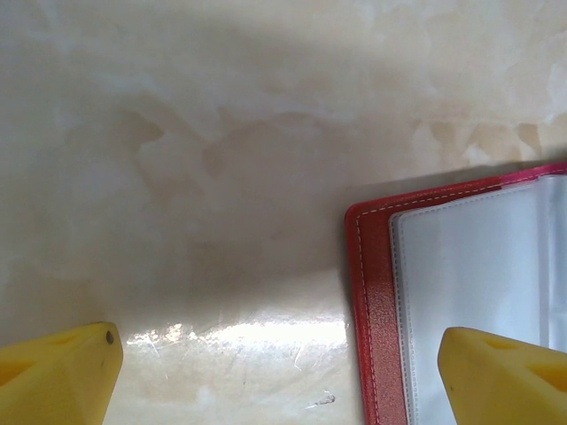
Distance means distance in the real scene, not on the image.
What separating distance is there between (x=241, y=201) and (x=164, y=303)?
38 mm

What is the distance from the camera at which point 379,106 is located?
11.0 cm

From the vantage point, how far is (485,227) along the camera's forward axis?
124 mm

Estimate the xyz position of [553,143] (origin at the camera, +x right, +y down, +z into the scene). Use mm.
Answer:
(104, -27, 129)

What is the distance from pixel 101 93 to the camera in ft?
0.296

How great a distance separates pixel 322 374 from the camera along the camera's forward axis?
0.401 ft

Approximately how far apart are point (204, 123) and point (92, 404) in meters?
0.076

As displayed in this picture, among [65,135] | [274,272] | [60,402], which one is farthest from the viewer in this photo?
[274,272]

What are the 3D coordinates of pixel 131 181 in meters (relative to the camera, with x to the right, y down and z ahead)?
(-0.040, -0.009, 0.096)

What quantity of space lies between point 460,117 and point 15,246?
0.141 metres

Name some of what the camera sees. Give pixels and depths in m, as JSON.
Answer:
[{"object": "open red leather-like card holder", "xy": [376, 292], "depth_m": 0.118}]

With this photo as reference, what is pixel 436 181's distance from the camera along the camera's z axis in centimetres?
12.0

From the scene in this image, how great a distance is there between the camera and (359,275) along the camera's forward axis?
11.6cm

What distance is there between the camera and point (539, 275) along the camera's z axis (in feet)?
0.433

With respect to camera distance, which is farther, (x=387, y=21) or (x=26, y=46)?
(x=387, y=21)

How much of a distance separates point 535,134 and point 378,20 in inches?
2.90

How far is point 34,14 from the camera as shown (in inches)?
3.30

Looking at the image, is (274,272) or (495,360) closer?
(495,360)
